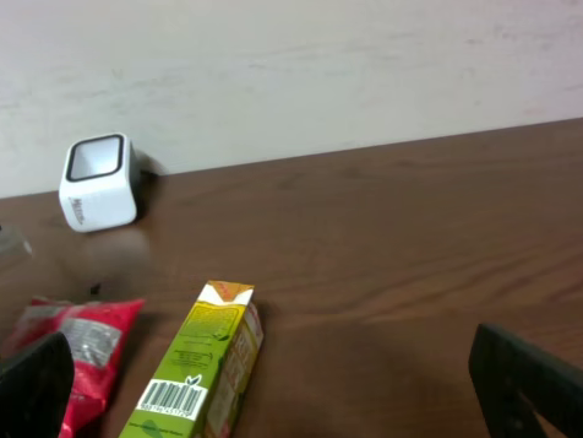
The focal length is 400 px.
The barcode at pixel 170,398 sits 0.218 m from the camera.
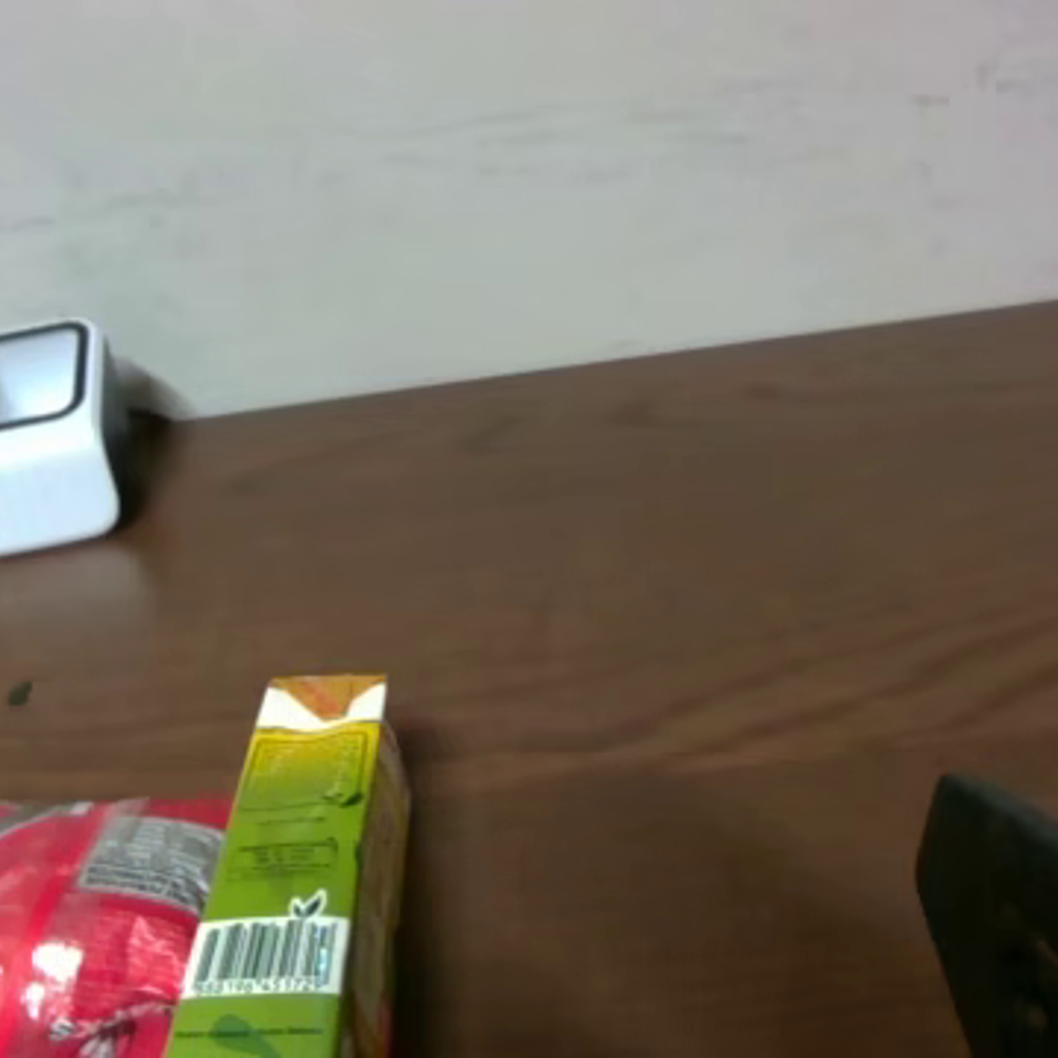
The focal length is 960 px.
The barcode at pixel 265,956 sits 0.215 m from the camera.
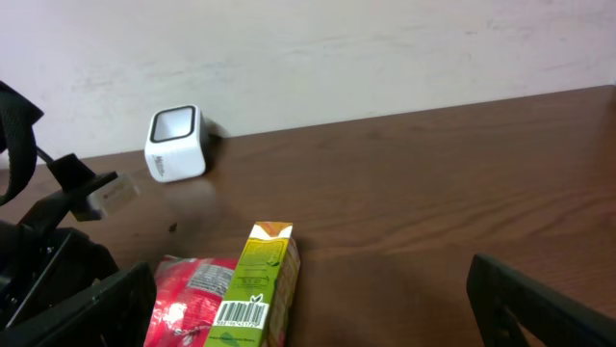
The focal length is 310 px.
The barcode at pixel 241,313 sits 0.216 m from the camera.
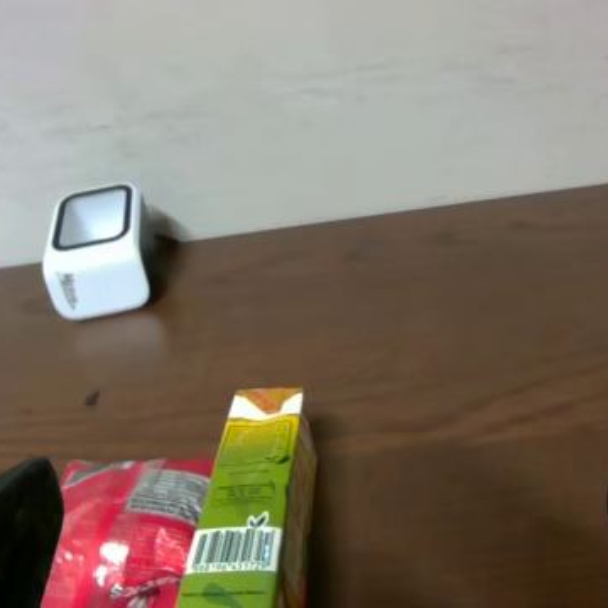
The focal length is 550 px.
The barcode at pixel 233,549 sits 0.215 m from the camera.
